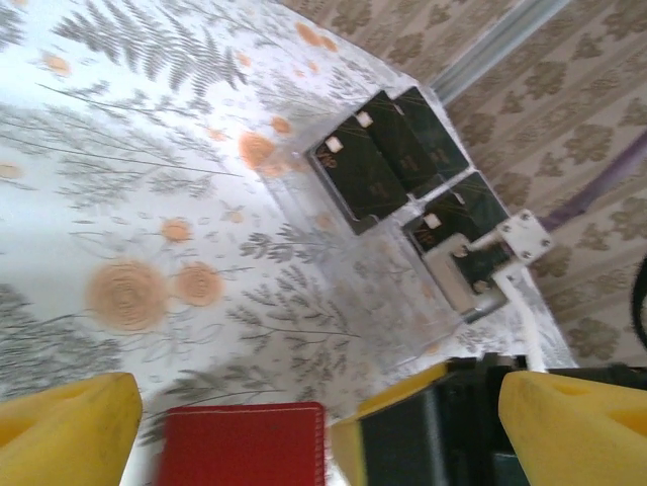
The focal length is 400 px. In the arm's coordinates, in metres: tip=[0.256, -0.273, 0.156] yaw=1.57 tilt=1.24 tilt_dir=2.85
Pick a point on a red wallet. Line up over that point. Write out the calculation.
Red wallet: at (237, 444)
Going straight down, the gripper lands at: (137, 469)
Offset right in the image ≈ 0.030 m
Offset up in the image ≈ 0.008 m
Image right, in the arm's axes = (cos(yaw), sin(yaw)) = (cos(1.57), sin(1.57)) = (0.001, 1.000)
Image up, in the arm's axes = (-sin(yaw), cos(yaw)) = (-1.000, 0.001)
Move = offset right × image right + offset up × image up = 0.030 × (0.001, 1.000) + 0.008 × (-1.000, 0.001) = (-0.008, 0.030) m
Goal = tip + move = (0.256, -0.273) + (-0.008, 0.030) = (0.248, -0.243) m
Distance to move = √((-0.008)² + 0.030²) = 0.031 m
Lined up to begin with (within 0.02 m)? 0.031 ≥ 0.02, so no
